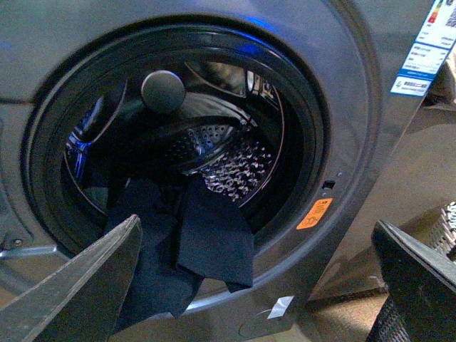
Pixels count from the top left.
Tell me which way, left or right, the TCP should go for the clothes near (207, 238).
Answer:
left
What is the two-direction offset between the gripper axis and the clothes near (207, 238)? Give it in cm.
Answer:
left 4.1 cm / down 23.3 cm
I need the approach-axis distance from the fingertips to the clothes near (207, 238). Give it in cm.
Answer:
24.8 cm
